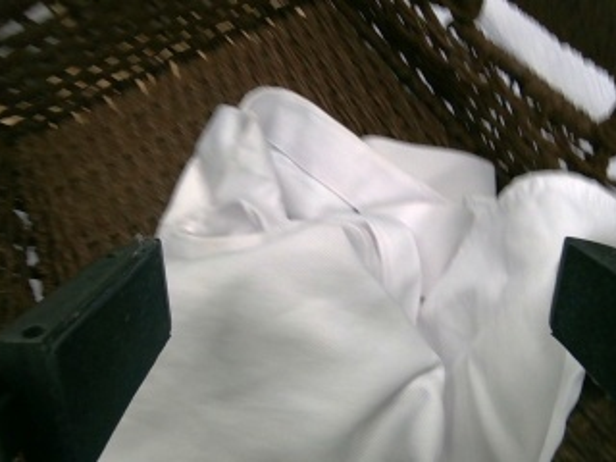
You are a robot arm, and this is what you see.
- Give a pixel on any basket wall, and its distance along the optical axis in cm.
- x=101, y=124, 28 cm
